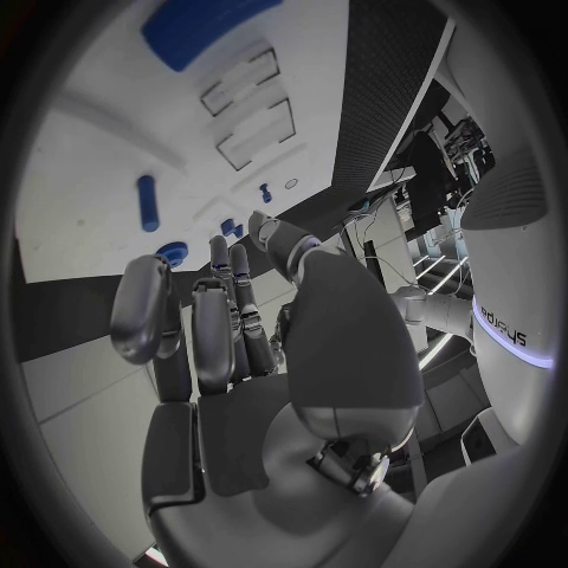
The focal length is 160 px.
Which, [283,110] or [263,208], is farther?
[263,208]

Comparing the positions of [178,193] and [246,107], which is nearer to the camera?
[246,107]

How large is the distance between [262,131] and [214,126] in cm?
4.1

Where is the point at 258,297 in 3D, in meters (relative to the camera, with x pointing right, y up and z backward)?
(-0.200, -0.115, -1.498)

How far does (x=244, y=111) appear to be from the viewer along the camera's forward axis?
93mm

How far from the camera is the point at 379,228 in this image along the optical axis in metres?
1.154

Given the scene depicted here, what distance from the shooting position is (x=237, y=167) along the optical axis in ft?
0.459

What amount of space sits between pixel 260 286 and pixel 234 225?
4.049ft

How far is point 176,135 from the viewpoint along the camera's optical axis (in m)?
0.090

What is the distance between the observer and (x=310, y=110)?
0.125 m

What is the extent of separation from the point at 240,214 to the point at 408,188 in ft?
3.982

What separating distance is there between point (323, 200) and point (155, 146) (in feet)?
1.292

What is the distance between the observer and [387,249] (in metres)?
1.148

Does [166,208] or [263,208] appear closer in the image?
[166,208]

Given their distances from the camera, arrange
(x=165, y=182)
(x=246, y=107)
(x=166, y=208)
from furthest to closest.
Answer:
(x=166, y=208)
(x=165, y=182)
(x=246, y=107)

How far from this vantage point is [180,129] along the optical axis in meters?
0.088

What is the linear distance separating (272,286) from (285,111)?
1.425 metres

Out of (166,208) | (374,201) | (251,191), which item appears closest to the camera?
(166,208)

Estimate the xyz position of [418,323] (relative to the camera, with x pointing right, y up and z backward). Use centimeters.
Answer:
(39.7, -9.4, -34.3)

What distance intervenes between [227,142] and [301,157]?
0.118m

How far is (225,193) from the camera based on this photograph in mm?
190

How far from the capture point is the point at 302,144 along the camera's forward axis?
169 millimetres

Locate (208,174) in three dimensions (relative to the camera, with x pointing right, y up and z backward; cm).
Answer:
(-7.8, 9.5, -14.8)
